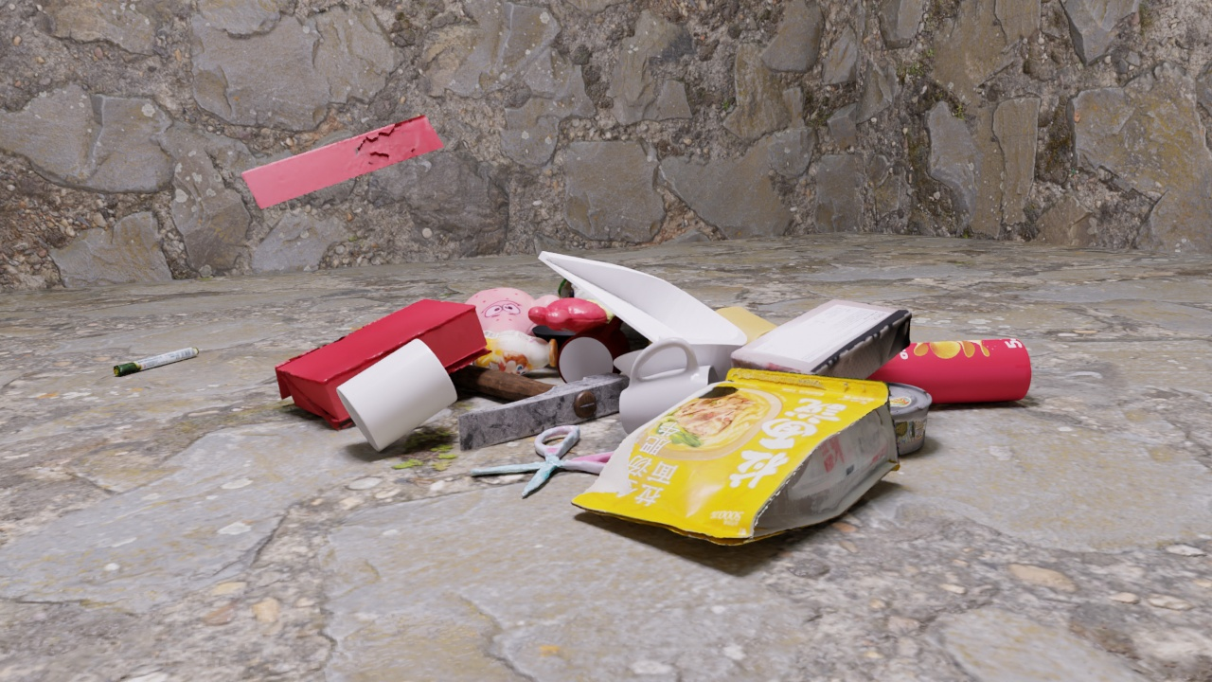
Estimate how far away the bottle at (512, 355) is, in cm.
113.5
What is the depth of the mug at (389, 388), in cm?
86.8
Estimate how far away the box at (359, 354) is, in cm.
110.4
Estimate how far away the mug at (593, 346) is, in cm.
106.2
